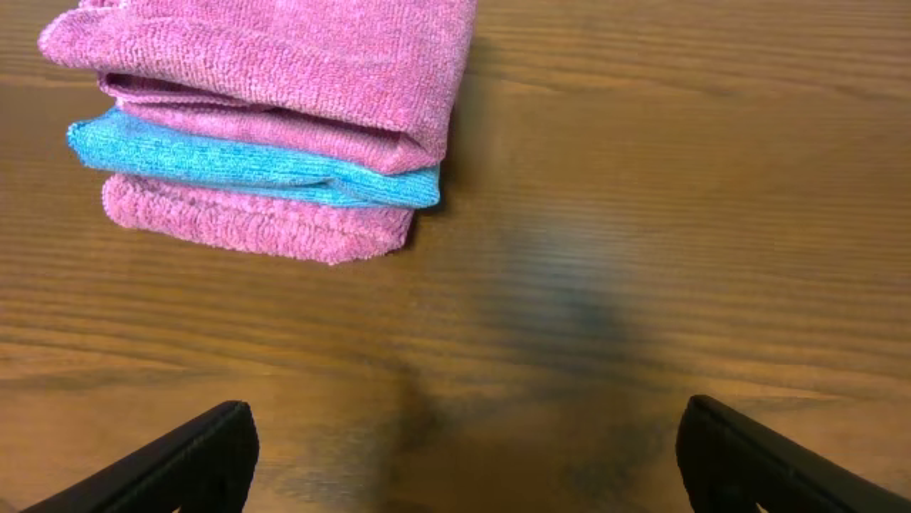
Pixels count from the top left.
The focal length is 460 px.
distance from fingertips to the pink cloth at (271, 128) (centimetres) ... 14.7
